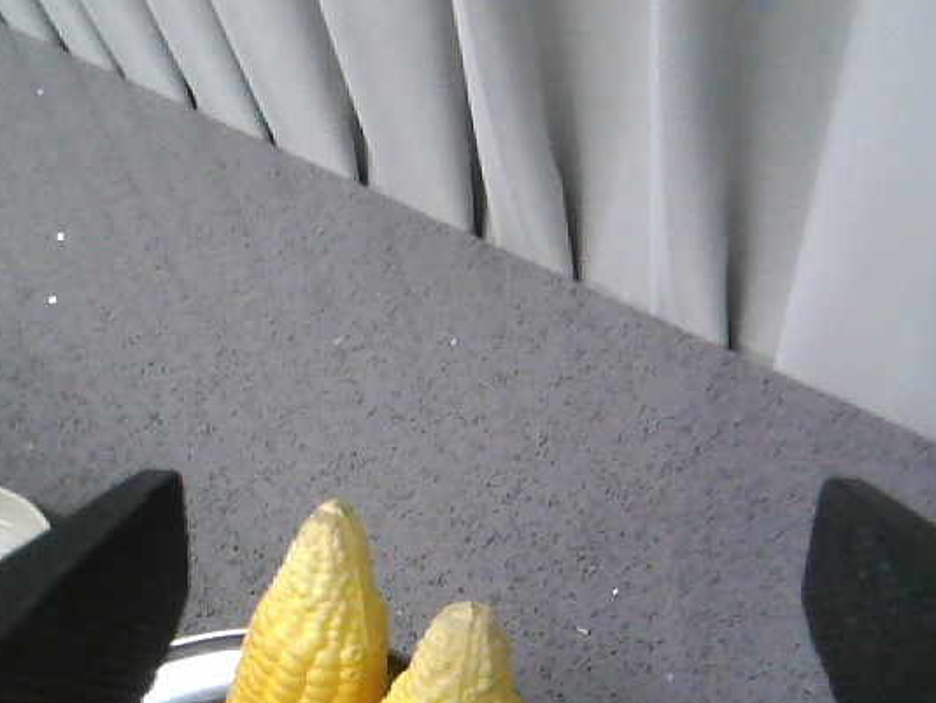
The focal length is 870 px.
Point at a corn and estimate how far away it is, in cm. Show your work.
Location: (309, 682)
Edge pixels: (249, 627), (386, 670)
Apparent span = √((386 - 249)² + (670 - 627)²) = 144 px
Actual span ≈ 3.9 cm
Depth = focal length · actual span / apparent span = 870 · 3.9 / 144 = 23.6 cm
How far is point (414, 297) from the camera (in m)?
0.589
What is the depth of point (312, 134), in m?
0.694
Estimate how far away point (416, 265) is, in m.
0.612
